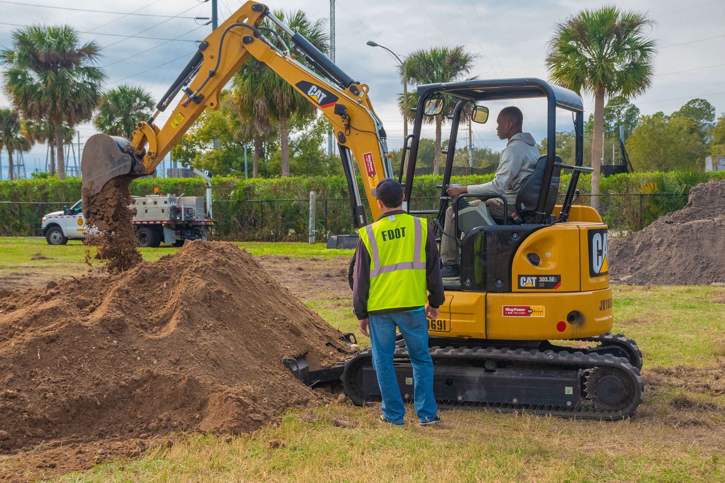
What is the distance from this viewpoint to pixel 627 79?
2069cm

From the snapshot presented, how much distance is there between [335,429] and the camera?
4.50 metres

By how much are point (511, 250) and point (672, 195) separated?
1729 cm

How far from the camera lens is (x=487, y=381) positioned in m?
5.01

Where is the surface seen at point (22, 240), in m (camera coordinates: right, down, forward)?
(-15.14, -0.03, 25.85)

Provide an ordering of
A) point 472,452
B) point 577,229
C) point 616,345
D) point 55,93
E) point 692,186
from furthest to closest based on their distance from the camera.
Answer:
1. point 55,93
2. point 692,186
3. point 616,345
4. point 577,229
5. point 472,452

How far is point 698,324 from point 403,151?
584 cm

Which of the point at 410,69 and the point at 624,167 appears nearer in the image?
the point at 624,167

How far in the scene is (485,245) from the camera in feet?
16.4

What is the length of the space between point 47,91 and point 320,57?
3150cm

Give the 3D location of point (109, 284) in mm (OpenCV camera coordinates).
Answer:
(-2726, 469, 6262)

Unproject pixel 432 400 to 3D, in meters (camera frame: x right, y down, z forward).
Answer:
(0.57, 1.28, 4.70)

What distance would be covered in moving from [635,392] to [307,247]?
1772 centimetres

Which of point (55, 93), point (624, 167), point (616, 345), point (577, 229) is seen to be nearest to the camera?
point (577, 229)

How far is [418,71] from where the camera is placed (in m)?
33.4

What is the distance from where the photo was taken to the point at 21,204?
97.8ft

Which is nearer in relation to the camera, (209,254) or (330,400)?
(330,400)

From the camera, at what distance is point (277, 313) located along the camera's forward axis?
6.54m

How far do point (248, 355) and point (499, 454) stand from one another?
2667 mm

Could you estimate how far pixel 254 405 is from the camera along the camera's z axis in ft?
15.5

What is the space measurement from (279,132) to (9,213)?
23329 millimetres

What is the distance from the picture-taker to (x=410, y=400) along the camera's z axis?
17.4 ft

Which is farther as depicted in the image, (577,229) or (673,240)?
(673,240)
